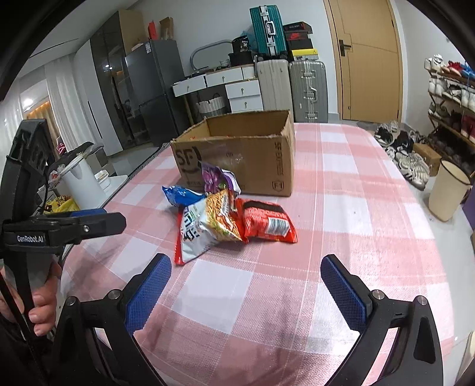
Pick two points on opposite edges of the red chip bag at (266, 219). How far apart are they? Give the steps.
Actual size ≈ 4.9 cm
Edge pixels: (264, 238), (268, 202)
Apparent size = √((268 − 264)² + (238 − 202)²) = 36 px
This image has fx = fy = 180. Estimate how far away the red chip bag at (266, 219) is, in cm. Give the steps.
Depth = focal length × actual size / apparent size = 180 × 4.9 / 36 = 24.5 cm
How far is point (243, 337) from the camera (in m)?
0.15
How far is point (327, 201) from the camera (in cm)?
28.5
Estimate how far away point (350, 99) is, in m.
1.83
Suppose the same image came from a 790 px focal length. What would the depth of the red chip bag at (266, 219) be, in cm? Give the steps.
Depth = focal length × actual size / apparent size = 790 × 4.9 / 36 = 107.5 cm
